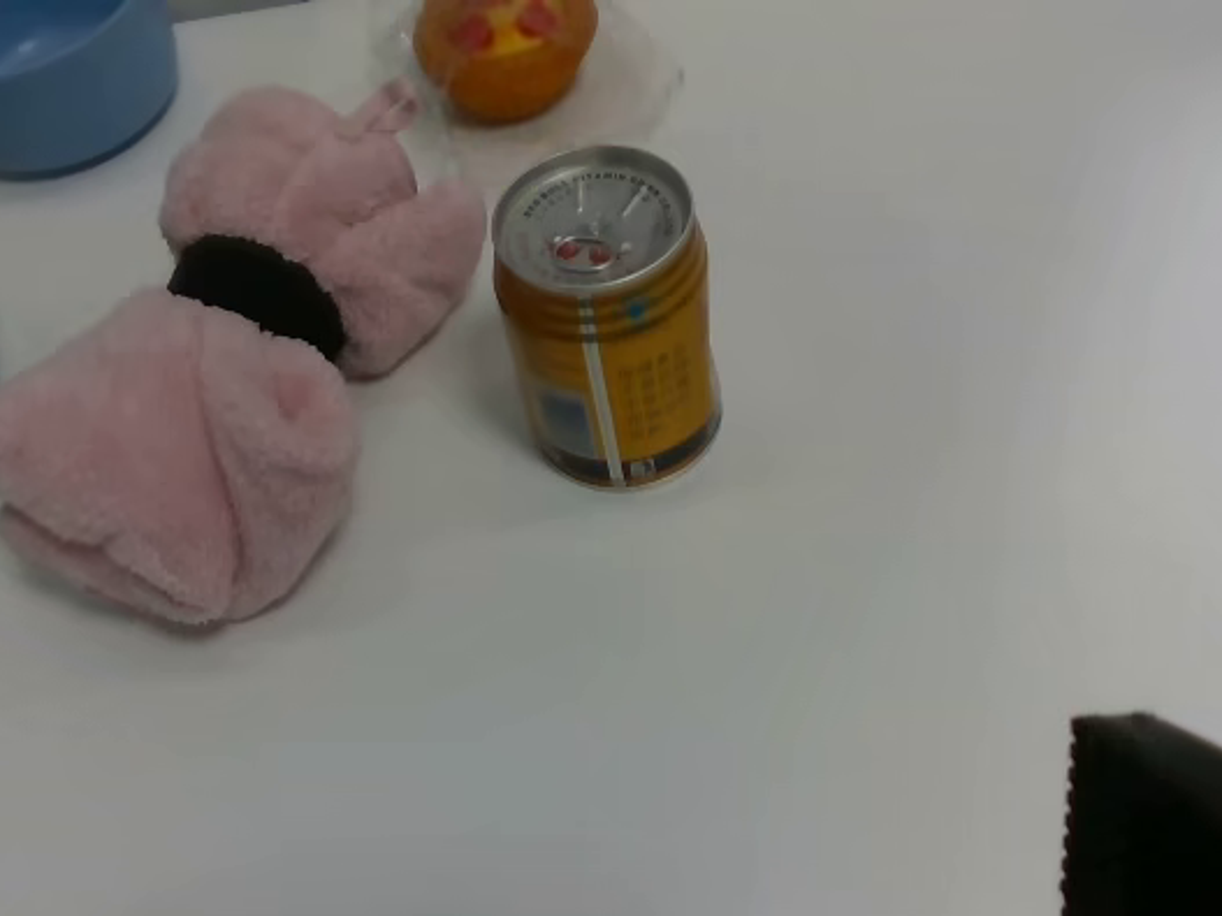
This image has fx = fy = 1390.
Is the can's width bigger than 0.09m? No
How far away does the can sit from the point where this was shot? 0.372m
Tell me the actual length of the can. 0.100m
